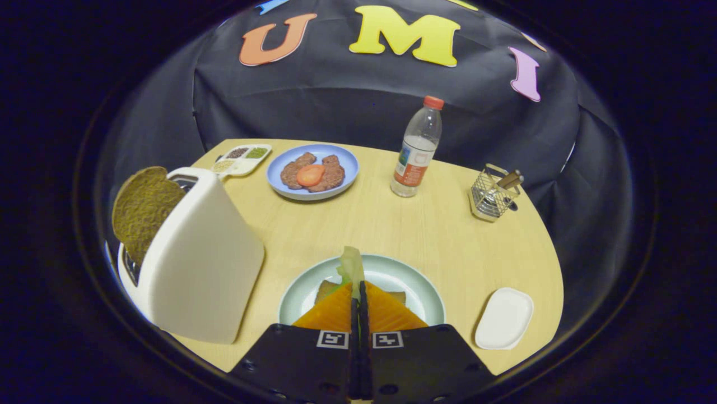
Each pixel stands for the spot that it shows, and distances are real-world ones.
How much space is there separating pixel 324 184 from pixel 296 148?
0.557 ft

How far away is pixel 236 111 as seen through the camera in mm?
491

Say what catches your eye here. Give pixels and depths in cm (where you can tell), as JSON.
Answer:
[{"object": "white oblong tray", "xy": [504, 318]}, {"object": "white toaster", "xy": [196, 264]}, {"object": "light green leafy greens", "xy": [351, 264]}, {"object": "pale green round plate", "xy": [417, 286], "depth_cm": 20.9}]

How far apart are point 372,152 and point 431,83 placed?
1.148 ft

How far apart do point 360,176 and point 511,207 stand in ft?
1.424

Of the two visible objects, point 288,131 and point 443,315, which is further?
point 288,131

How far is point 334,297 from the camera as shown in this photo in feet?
0.369

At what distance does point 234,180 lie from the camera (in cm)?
35.5

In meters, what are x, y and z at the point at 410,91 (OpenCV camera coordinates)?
(0.151, -0.423, 0.457)

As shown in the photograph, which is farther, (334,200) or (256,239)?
(334,200)

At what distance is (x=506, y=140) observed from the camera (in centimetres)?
50.9

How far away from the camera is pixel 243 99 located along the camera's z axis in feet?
1.486

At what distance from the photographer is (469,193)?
39.6cm

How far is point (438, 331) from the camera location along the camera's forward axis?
6.0 centimetres

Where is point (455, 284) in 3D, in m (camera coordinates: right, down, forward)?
(0.141, 0.139, 0.225)

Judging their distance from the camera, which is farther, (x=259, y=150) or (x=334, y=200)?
(x=259, y=150)

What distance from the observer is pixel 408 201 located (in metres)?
0.369

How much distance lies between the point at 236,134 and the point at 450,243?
87.5cm
